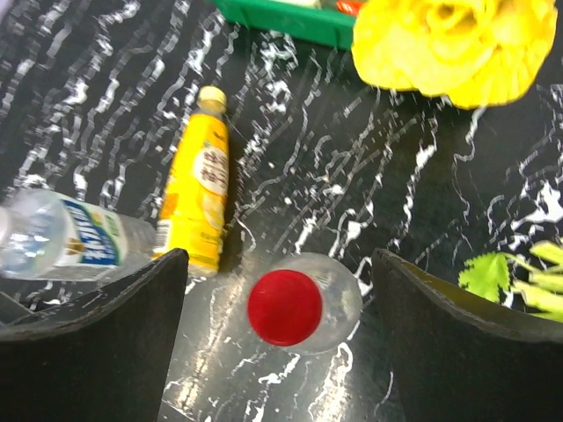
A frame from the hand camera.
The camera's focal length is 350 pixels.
Operator: which is closer to the gripper's fingertips, the bottle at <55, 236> or the red cap at <284, 309>? give the object's name.
Robot: red cap
Operator: If the green tray at <321, 26> marks the destination, how far should the bottle at <55, 236> travel left/right, up/down and forward/back as the camera sees it? In m, please. Roughly is fine. Use signs: + is right and down and forward.
Robot: [0.22, -0.23, 0.12]
